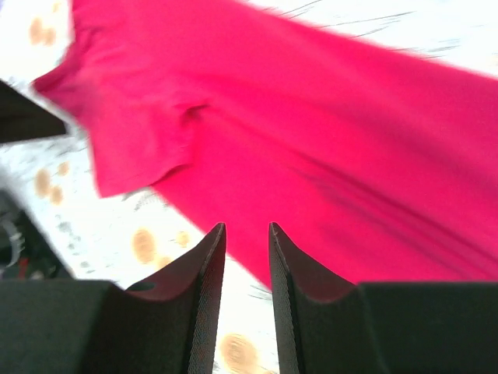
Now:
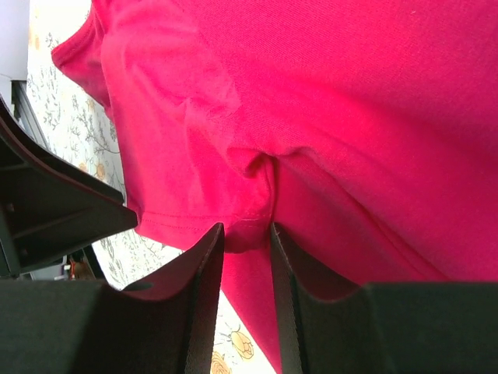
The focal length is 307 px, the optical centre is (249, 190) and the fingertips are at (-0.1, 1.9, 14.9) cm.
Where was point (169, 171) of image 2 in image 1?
[130, 144]
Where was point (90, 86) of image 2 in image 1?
[64, 103]
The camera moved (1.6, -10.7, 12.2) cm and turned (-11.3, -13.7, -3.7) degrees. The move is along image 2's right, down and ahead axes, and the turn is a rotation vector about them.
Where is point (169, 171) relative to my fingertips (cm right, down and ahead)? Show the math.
In image 1: (130, 144)
Lens distortion: small
Corrected for the turn = (130, 144) rotated by (11.3, 13.7, 3.7) degrees = (210, 79)
Disparity in y = 79 - 171 = -92 px
Pixels from centre = 79 - 190 = -111 px
Depth = (focal length * move down - pixels from centre * move ahead) / disparity = (307 * (-10.7) - (-111) * 12.2) / (-92) = (-3284.9 - (-1354.2)) / (-92) = -1930.7 / (-92) = 21.0 cm
Right of the camera = (x - centre x) * depth / focal length = (169 - 249) * 21.0 / 307 = -5.5 cm
Down from the camera = (y - centre y) * depth / focal length = (171 - 190) * 21.0 / 307 = -1.3 cm
Offset = (right, down, depth) - fingertips = (-5.5, -1.3, 21.0) - (-0.1, 1.9, 14.9) = (-5.4, -3.2, 6.1) cm
If I closed now, would that point be between the fingertips? no
